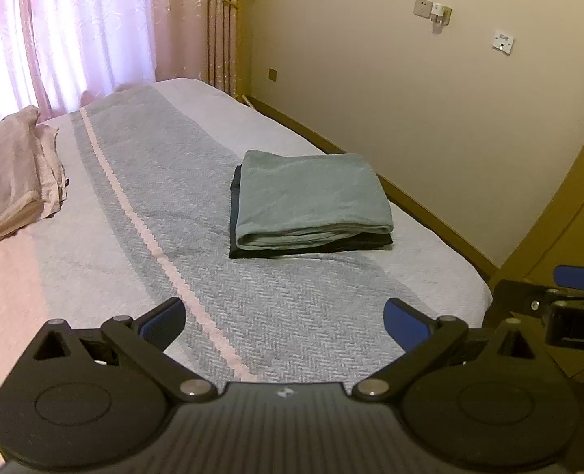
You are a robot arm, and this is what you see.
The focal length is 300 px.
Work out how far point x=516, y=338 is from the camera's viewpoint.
It's 2.9 in away.
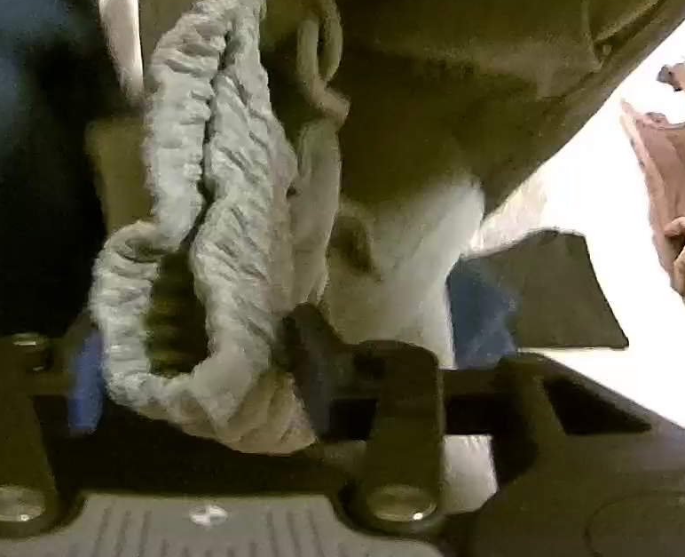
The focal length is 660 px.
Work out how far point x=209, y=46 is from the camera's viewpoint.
It's 5.0 in away.
